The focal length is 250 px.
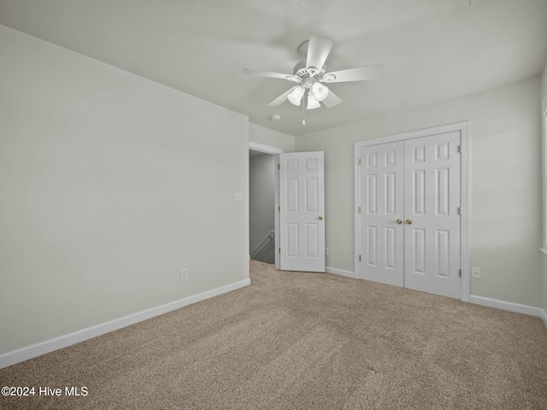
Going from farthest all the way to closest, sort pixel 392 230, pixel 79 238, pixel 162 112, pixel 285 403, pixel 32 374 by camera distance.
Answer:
pixel 392 230, pixel 162 112, pixel 79 238, pixel 32 374, pixel 285 403

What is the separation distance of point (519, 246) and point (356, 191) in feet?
6.23

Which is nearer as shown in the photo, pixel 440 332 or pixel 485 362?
pixel 485 362

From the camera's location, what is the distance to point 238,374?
1.69m

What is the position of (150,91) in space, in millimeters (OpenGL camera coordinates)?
(-1262, 1165, -2596)

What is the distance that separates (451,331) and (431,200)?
1.58 meters

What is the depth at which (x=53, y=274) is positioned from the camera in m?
2.01

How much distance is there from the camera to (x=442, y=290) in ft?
10.3

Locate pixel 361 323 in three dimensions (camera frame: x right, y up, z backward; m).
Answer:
(0.84, -1.13, -2.42)

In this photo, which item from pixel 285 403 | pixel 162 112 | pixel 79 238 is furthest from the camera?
pixel 162 112

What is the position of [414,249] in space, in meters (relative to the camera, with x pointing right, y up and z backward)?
(1.87, -0.60, -3.36)

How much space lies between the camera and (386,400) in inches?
57.6

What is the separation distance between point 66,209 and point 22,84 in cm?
97

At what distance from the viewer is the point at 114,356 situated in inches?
74.9

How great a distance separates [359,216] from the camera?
12.7 ft

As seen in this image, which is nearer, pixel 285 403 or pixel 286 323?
pixel 285 403

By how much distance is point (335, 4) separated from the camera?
159cm

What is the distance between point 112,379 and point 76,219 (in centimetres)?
127

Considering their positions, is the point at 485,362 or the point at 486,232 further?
the point at 486,232

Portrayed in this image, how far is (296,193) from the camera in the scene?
432cm

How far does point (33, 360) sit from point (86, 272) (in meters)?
0.67

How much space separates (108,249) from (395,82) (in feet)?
10.7

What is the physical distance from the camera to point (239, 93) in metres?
2.85
